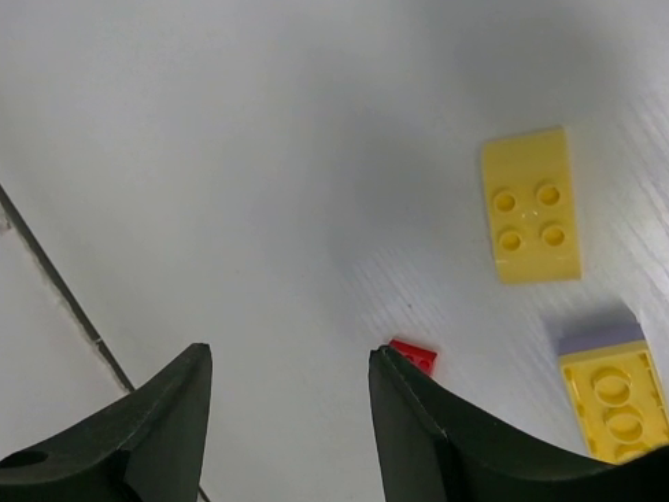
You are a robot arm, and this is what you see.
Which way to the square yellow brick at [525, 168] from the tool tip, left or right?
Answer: right
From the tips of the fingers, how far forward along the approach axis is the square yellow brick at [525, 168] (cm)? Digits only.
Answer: 8.9
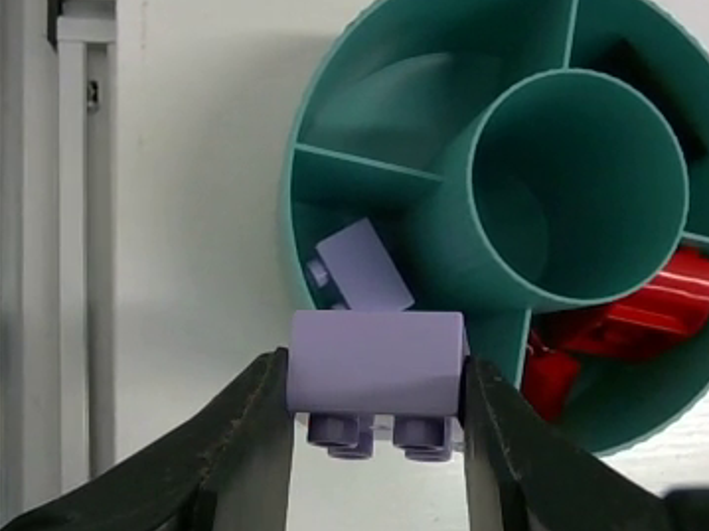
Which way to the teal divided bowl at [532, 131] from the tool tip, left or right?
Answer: right
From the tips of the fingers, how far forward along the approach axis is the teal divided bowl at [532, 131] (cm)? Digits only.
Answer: 11.2
